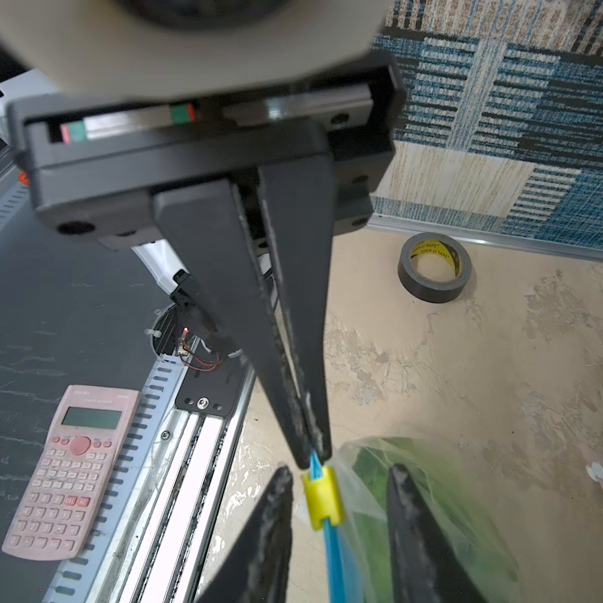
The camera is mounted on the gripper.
> If someone looked at this image through the back of the sheet, on which side of the tape roll at column 437, row 292 would they see the calculator at column 55, row 513, left or right?
Right.
> Pulling a blind down over this picture from the top, which disappears first: the calculator at column 55, row 513 or the tape roll at column 437, row 292?
The tape roll.
> If the photo were rotated 90 degrees clockwise, which would be further left: the calculator at column 55, row 513 or the tape roll at column 437, row 292?
The calculator.
